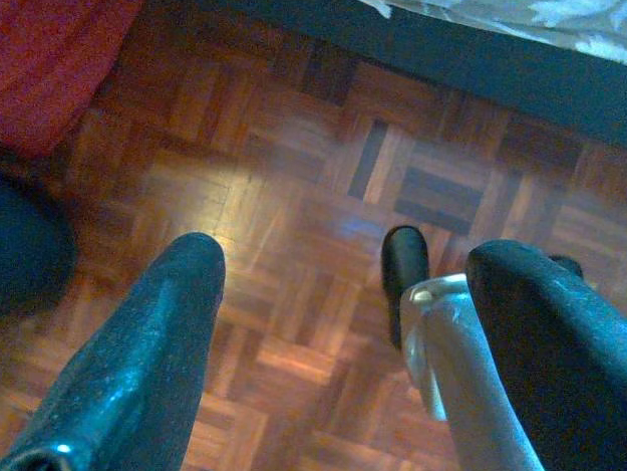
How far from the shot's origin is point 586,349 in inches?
2.41

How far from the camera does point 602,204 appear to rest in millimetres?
623

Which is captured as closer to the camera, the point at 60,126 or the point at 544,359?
the point at 544,359

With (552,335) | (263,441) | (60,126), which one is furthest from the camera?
(263,441)

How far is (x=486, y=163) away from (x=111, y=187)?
0.596 m

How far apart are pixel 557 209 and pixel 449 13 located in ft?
1.286

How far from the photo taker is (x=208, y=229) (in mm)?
652

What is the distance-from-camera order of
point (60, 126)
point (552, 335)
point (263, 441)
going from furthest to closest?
point (263, 441) → point (60, 126) → point (552, 335)

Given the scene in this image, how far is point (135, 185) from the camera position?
65.1 centimetres

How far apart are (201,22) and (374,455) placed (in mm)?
751

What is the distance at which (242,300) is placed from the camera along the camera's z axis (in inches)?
25.87

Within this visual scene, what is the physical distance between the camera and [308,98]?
2.064ft

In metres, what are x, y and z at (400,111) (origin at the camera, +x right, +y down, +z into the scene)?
(0.135, -0.192, 0.625)

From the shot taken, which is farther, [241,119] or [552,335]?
[241,119]

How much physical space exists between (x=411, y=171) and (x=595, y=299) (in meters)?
0.583

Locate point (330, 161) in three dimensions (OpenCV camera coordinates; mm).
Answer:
(26, -117, 636)

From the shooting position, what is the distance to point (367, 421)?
665mm

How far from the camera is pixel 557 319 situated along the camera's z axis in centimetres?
6.8

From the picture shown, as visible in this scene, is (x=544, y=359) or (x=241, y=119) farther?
(x=241, y=119)

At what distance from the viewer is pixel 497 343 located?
8.8cm

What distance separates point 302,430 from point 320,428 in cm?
3.0

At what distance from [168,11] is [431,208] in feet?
1.680

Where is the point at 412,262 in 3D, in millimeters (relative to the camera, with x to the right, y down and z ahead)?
(150, 41, 613)
